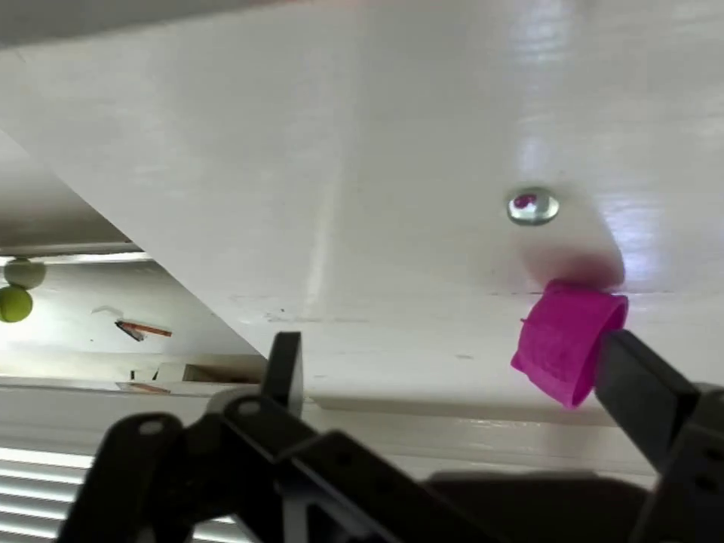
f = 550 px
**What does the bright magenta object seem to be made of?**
Plastic or silicone

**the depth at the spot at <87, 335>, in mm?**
1075

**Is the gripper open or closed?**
It is open.

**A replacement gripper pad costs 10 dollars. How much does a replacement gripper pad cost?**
10 dollars

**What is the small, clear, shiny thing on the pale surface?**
It looks like a clear rounded bead or glass pebble.

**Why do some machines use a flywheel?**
A flywheel stores spinning energy and helps keep the machine's speed steady.

